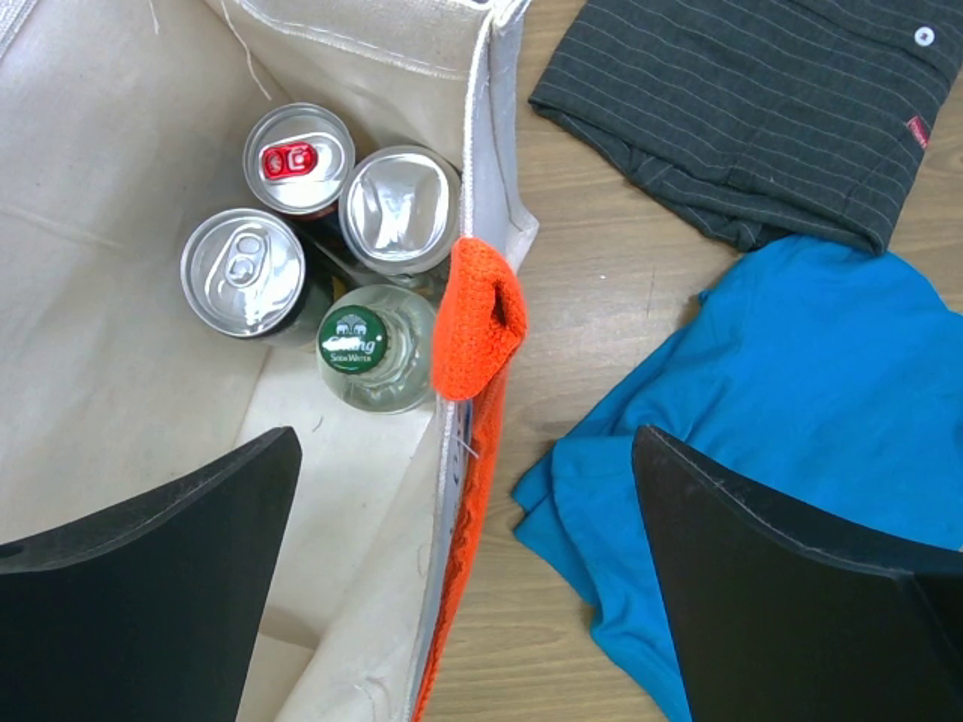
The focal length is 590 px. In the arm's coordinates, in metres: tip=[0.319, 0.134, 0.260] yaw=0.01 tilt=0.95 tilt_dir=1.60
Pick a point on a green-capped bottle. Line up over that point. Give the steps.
Green-capped bottle: pixel (376, 331)
Where the gripper would land: (461, 442)
Error right in the picture: about -0.038 m
Error up in the picture: about 0.038 m
Picture right, in the arm's axes = (cos(yaw), sin(yaw)) = (cos(0.01), sin(0.01)) = (1.000, 0.010)
Picture up, in the arm's axes = (-sin(yaw), cos(yaw)) = (-0.010, 1.000)
Move = error right * picture right + error up * picture up = -0.038 * (1.000, 0.010) + 0.038 * (-0.010, 1.000) = (-0.038, 0.038) m
Target = tip + move = (0.319, 0.134) + (-0.038, 0.038) = (0.281, 0.172) m
Length of the move = sqrt((-0.038)^2 + 0.038^2) = 0.054 m
Lined up already (within 0.02 m)? 0.054 >= 0.02, so no
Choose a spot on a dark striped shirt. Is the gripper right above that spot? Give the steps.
Dark striped shirt: pixel (771, 119)
Where the gripper would land: (461, 442)
Error right in the picture: about 0.186 m
Error up in the picture: about 0.191 m
Picture right, in the arm's axes = (cos(yaw), sin(yaw)) = (cos(0.01), sin(0.01)) = (1.000, 0.010)
Picture up, in the arm's axes = (-sin(yaw), cos(yaw)) = (-0.010, 1.000)
Move = error right * picture right + error up * picture up = 0.186 * (1.000, 0.010) + 0.191 * (-0.010, 1.000) = (0.184, 0.193) m
Target = tip + move = (0.319, 0.134) + (0.184, 0.193) = (0.503, 0.327) m
Length of the move = sqrt(0.184^2 + 0.193^2) = 0.267 m
Lined up (within 0.02 m)? 0.267 >= 0.02, so no
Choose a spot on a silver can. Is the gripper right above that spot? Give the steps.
Silver can: pixel (298, 151)
Where the gripper would land: (461, 442)
Error right in the picture: about -0.081 m
Error up in the picture: about 0.126 m
Picture right, in the arm's axes = (cos(yaw), sin(yaw)) = (cos(0.01), sin(0.01)) = (1.000, 0.010)
Picture up, in the arm's axes = (-sin(yaw), cos(yaw)) = (-0.010, 1.000)
Move = error right * picture right + error up * picture up = -0.081 * (1.000, 0.010) + 0.126 * (-0.010, 1.000) = (-0.082, 0.125) m
Target = tip + move = (0.319, 0.134) + (-0.082, 0.125) = (0.237, 0.259) m
Length of the move = sqrt((-0.082)^2 + 0.125^2) = 0.149 m
Lined up (within 0.02 m)? 0.149 >= 0.02, so no
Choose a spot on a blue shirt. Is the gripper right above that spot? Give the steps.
Blue shirt: pixel (814, 376)
Where the gripper would land: (461, 442)
Error right in the picture: about 0.204 m
Error up in the picture: about 0.025 m
Picture right, in the arm's axes = (cos(yaw), sin(yaw)) = (cos(0.01), sin(0.01)) = (1.000, 0.010)
Picture up, in the arm's axes = (-sin(yaw), cos(yaw)) = (-0.010, 1.000)
Move = error right * picture right + error up * picture up = 0.204 * (1.000, 0.010) + 0.025 * (-0.010, 1.000) = (0.204, 0.027) m
Target = tip + move = (0.319, 0.134) + (0.204, 0.027) = (0.523, 0.161) m
Length of the move = sqrt(0.204^2 + 0.027^2) = 0.206 m
Lined up (within 0.02 m)? 0.206 >= 0.02, so no
